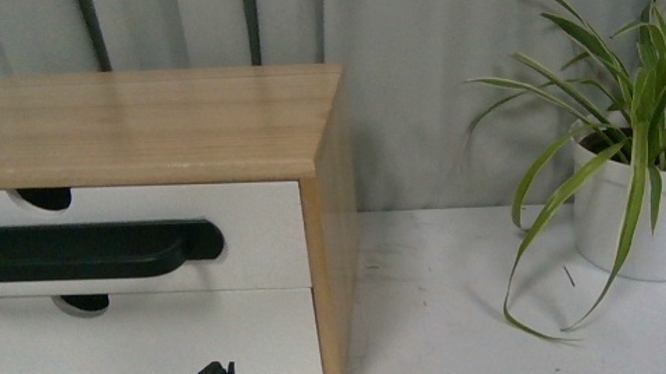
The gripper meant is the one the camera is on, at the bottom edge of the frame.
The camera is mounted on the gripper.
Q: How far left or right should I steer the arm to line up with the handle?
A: Left by 18.5 centimetres.
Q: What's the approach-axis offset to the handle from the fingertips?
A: 21.2 centimetres.
